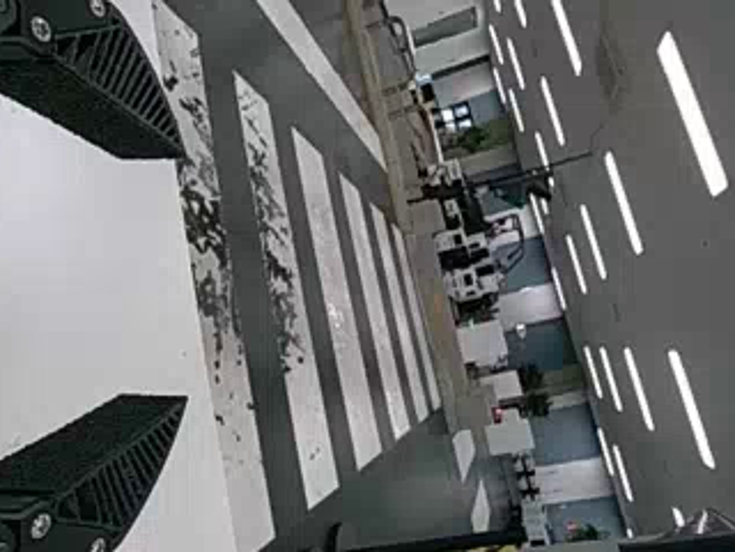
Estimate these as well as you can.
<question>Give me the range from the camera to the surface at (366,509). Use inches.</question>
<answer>~113.7 inches</answer>
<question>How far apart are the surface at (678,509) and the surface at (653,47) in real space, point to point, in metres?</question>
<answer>~6.411 metres</answer>
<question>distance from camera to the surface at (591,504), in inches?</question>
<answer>~538.7 inches</answer>
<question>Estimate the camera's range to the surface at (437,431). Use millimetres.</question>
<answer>~5524 millimetres</answer>
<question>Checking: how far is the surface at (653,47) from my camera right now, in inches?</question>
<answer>~160.3 inches</answer>
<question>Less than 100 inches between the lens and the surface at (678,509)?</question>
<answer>no</answer>
